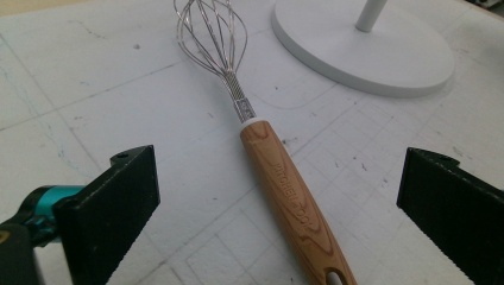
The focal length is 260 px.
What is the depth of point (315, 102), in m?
0.220
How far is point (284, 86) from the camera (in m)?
0.226
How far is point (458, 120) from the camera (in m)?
0.237
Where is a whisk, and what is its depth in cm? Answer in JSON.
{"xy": [210, 26], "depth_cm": 26.5}
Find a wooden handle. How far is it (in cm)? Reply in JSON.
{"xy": [301, 222], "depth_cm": 13.3}
